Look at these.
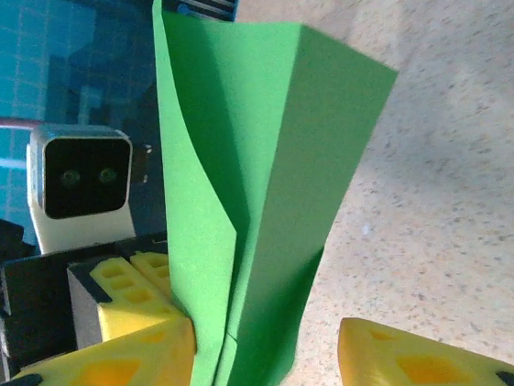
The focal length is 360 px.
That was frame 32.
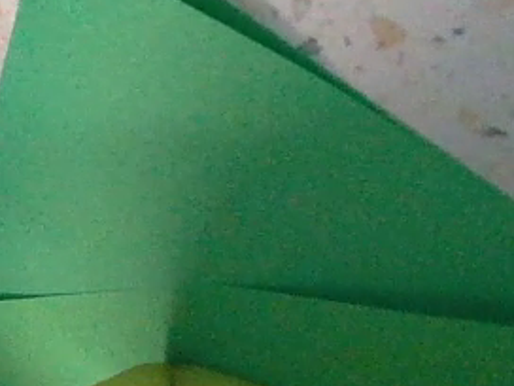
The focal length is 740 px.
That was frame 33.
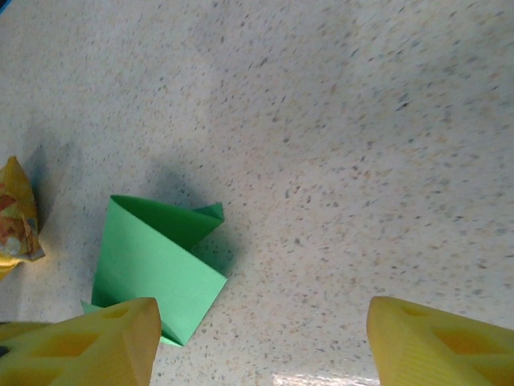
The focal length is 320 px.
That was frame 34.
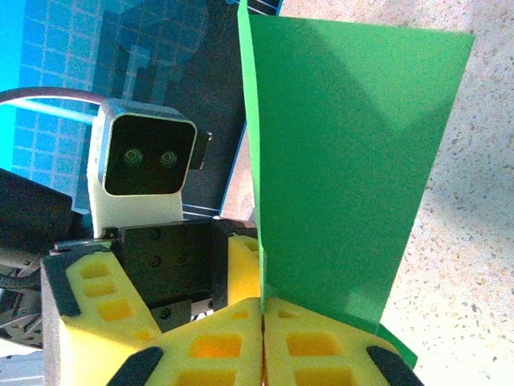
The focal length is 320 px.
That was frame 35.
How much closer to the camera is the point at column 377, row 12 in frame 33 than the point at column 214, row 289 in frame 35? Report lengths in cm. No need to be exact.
12 centimeters
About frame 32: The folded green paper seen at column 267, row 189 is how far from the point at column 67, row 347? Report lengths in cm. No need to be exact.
Roughly 15 centimeters
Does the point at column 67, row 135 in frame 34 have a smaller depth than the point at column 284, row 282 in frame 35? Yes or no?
No
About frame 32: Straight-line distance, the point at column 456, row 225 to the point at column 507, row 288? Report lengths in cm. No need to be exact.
Roughly 5 centimeters
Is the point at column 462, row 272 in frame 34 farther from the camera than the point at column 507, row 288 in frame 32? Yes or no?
No
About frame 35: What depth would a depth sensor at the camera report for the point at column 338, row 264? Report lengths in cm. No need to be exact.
Roughly 9 centimeters
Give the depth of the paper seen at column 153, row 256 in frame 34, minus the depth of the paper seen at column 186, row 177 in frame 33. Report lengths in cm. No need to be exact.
14 centimeters
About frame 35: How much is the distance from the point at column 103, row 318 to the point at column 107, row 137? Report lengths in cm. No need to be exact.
Roughly 8 centimeters
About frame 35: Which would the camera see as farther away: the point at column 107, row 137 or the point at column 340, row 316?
The point at column 107, row 137
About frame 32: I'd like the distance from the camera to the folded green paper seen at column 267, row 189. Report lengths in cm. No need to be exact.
Roughly 10 centimeters
